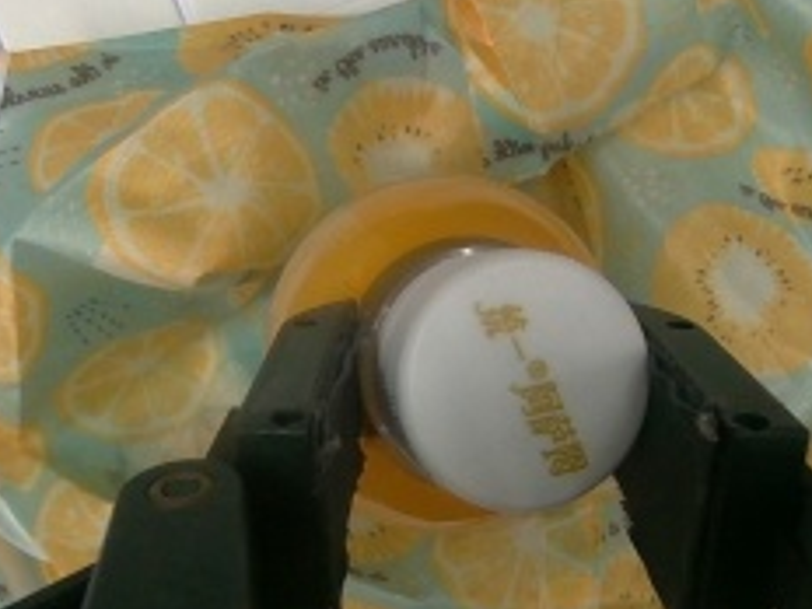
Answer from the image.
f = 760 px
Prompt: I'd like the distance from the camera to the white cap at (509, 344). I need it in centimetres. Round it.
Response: Around 9 cm.

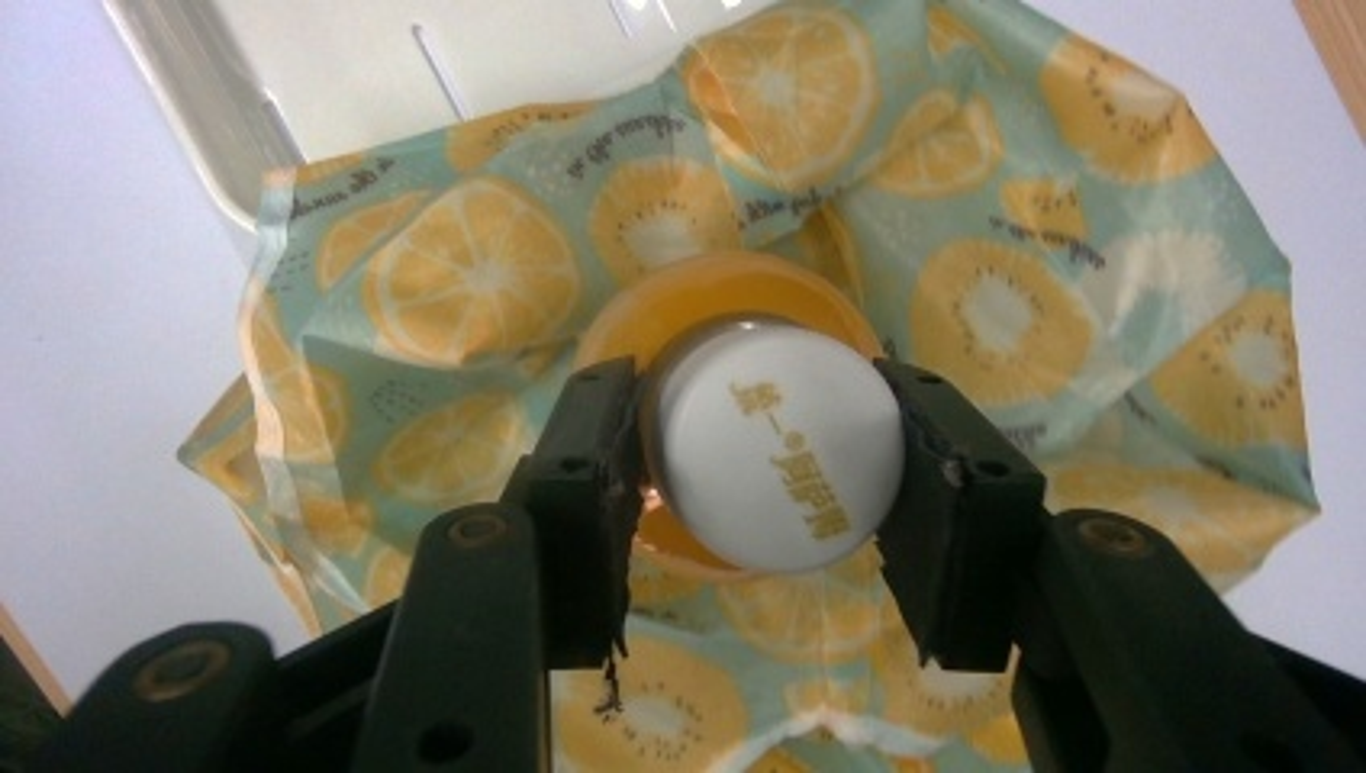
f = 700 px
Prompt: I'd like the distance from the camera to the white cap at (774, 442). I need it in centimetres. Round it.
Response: Around 9 cm.

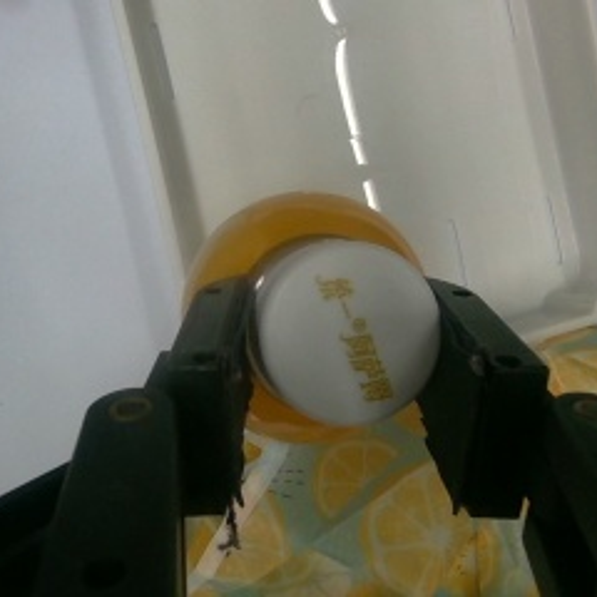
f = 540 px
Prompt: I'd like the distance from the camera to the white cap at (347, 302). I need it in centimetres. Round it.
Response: Around 9 cm.

